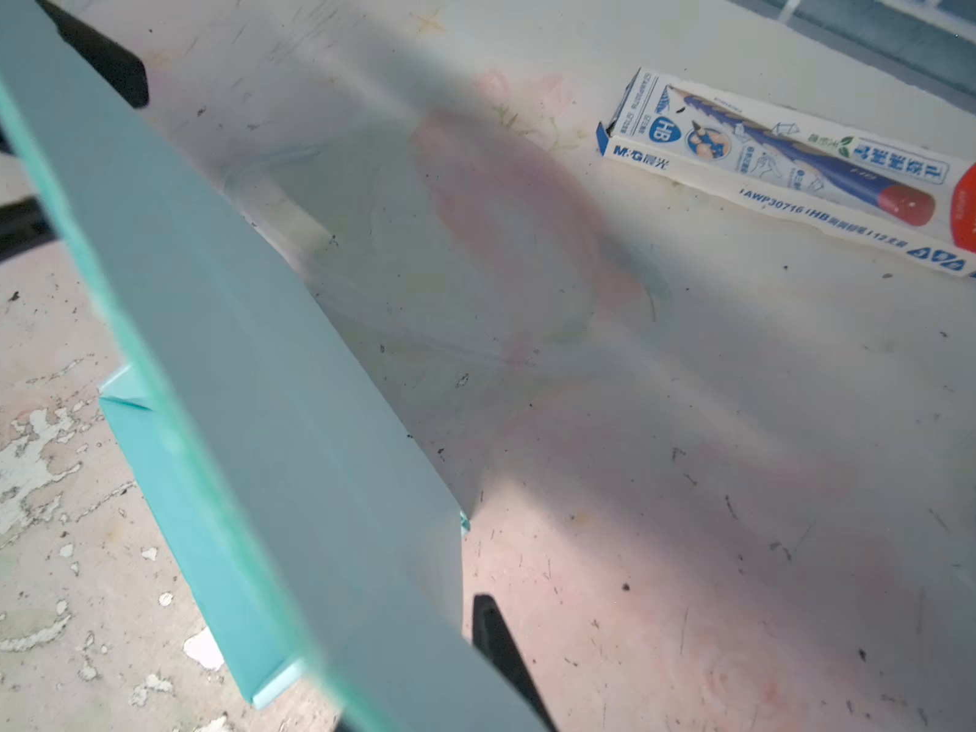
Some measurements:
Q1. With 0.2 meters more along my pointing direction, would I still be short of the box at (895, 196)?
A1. Nope

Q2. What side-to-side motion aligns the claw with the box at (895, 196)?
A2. Right: 23 centimeters

